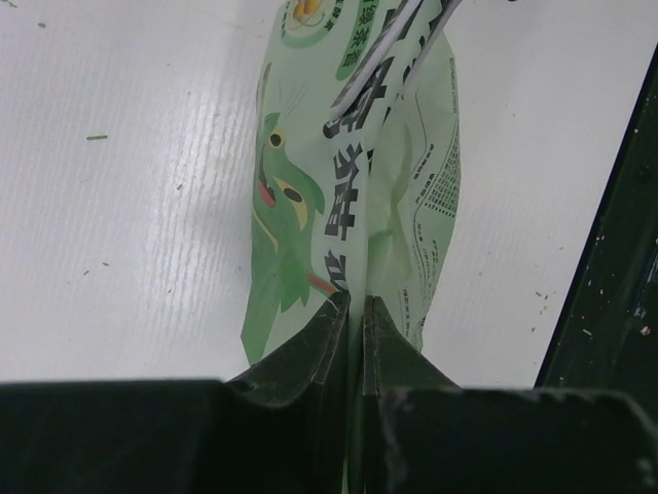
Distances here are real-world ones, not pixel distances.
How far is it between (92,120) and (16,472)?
0.907 feet

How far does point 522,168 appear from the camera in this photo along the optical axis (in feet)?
1.027

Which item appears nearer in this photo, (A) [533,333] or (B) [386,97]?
(B) [386,97]

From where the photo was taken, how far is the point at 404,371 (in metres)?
0.082

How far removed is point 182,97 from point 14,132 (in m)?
0.091

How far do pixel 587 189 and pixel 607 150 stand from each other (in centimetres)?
3.3

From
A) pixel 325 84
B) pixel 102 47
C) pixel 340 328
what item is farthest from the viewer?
pixel 102 47

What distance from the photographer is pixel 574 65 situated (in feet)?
0.996

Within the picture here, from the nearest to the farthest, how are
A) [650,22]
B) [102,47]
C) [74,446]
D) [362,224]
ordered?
[74,446]
[362,224]
[102,47]
[650,22]

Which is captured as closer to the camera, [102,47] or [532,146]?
[102,47]

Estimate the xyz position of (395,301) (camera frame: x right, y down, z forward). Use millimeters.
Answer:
(28, 23, 186)

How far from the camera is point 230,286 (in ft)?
0.981

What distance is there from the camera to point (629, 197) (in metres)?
0.330

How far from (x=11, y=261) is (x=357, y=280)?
0.241 metres

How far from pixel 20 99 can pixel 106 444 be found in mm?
291

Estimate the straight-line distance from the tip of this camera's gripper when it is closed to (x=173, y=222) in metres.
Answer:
0.177

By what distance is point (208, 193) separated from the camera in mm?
286

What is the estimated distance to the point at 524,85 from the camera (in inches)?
11.88

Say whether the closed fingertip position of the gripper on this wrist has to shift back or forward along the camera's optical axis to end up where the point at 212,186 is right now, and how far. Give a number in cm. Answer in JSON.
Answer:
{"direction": "forward", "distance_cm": 13.6}

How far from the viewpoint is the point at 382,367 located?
0.084 metres

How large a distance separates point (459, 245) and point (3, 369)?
302 mm

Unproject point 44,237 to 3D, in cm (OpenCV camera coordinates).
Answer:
(-16.5, -0.6, 27.8)

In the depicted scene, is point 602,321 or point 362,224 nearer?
point 362,224

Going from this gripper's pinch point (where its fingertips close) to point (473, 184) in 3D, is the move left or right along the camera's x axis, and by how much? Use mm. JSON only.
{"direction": "right", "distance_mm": 92}

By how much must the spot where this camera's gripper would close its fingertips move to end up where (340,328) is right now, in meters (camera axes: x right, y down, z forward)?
(-0.008, 0.002, -0.040)

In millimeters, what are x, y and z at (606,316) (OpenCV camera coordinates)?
(230, 58, 347)

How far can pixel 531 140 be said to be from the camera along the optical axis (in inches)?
12.21
